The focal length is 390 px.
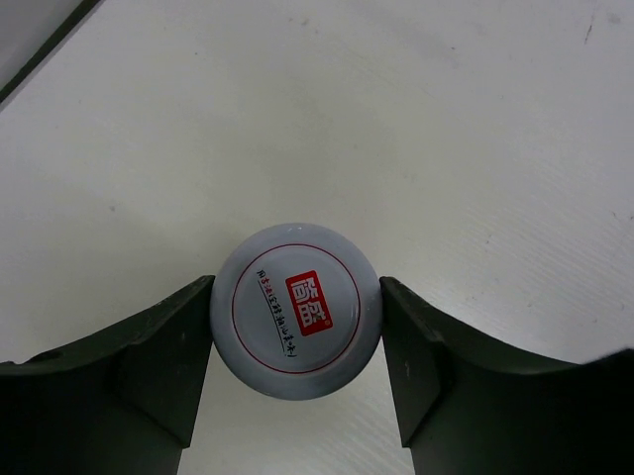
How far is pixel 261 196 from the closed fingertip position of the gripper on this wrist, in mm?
105

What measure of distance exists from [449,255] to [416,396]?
15.3 cm

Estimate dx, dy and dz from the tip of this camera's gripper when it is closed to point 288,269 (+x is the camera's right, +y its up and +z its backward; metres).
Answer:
(-0.003, 0.007, 0.014)

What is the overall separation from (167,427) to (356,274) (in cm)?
7.4

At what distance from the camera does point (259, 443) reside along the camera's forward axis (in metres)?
0.212

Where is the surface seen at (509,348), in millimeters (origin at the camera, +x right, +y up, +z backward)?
(42, -22, -80)

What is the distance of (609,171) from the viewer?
9.80 inches

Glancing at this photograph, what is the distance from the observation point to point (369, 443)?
0.701 feet

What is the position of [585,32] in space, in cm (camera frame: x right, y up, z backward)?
(19.5, 14.9, -27.0)

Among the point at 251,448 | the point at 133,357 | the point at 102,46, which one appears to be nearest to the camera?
the point at 133,357

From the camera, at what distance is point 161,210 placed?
23.8cm

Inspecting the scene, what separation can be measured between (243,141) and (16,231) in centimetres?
15.0

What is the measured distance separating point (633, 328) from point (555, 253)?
6.2 centimetres

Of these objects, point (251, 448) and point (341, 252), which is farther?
point (251, 448)

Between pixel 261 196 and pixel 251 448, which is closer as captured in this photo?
pixel 251 448

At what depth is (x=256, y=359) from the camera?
130 millimetres

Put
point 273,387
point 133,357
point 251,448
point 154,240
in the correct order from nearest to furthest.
1. point 133,357
2. point 273,387
3. point 251,448
4. point 154,240

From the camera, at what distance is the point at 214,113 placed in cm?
25.1

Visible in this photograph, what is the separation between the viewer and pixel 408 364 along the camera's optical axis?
0.105m

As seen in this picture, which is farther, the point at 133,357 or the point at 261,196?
the point at 261,196

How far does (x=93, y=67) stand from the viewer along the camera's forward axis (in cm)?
25.7

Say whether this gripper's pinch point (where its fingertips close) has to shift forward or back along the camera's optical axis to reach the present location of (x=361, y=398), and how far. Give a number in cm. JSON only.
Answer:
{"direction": "forward", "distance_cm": 6.9}

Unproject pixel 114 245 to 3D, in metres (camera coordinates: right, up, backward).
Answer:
(-0.119, -0.002, -0.233)

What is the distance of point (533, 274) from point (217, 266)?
0.192m

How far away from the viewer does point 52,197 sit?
0.239m

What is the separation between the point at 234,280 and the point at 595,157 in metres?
0.253

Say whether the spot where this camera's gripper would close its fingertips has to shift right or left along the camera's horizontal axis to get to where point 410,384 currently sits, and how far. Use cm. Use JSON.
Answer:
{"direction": "right", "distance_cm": 3.2}
